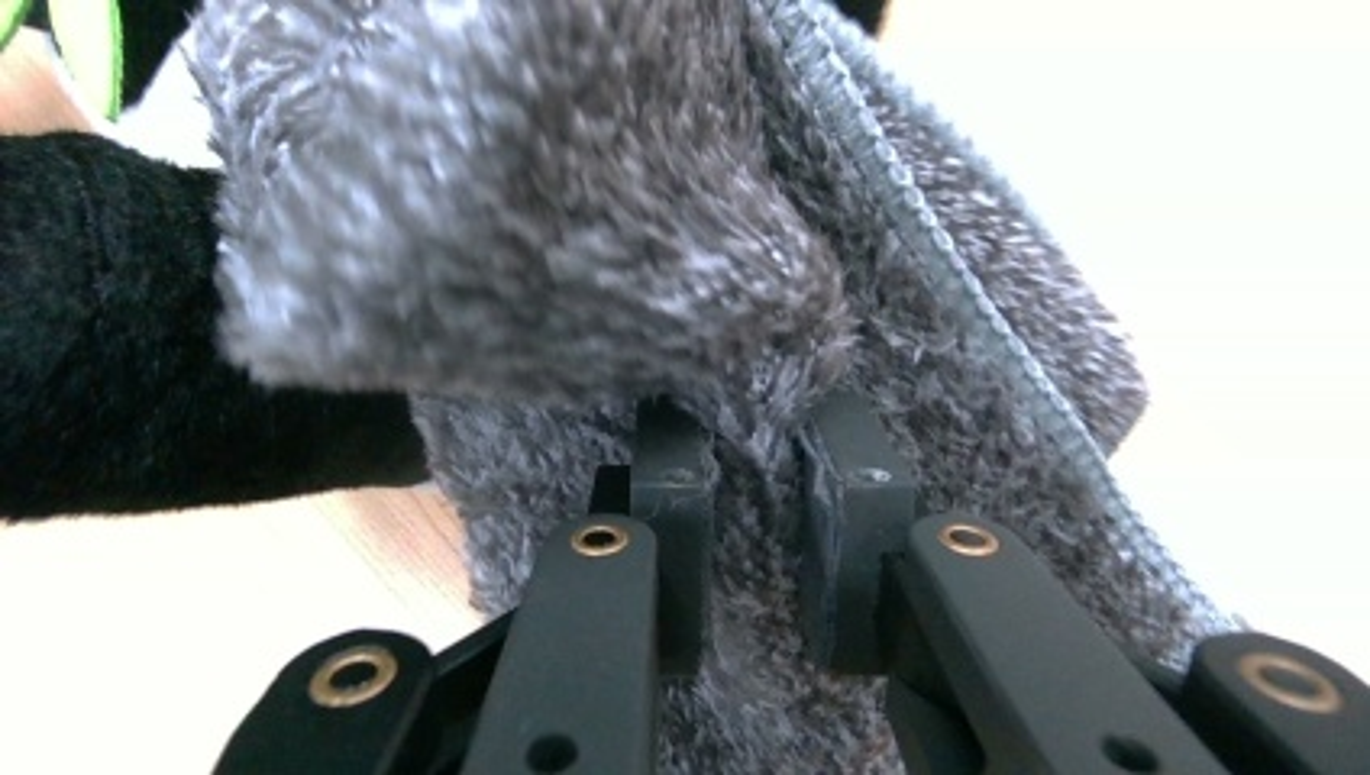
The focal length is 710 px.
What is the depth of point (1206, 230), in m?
0.17
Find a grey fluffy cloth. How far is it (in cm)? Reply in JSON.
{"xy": [615, 259], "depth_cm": 7.8}
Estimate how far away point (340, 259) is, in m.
0.07
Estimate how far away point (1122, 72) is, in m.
0.20
